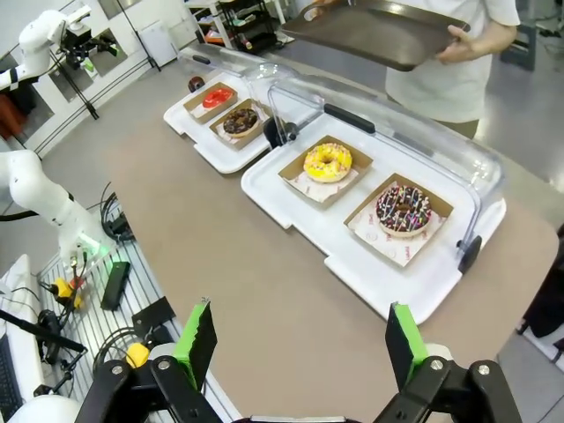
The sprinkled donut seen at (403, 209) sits 50 cm from the camera.
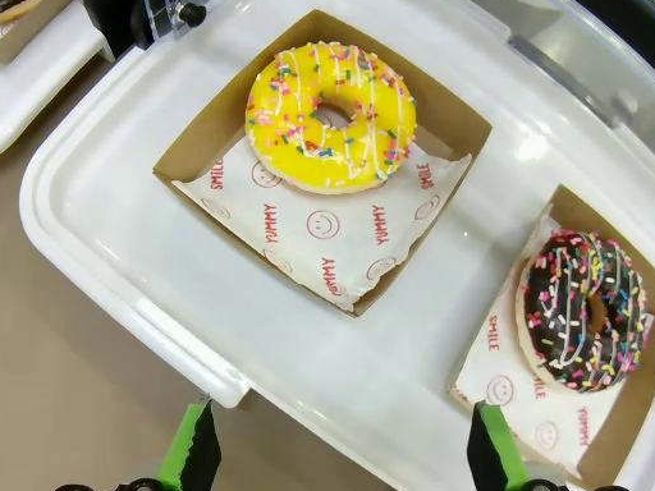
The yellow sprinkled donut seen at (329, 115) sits 26 cm from the camera.
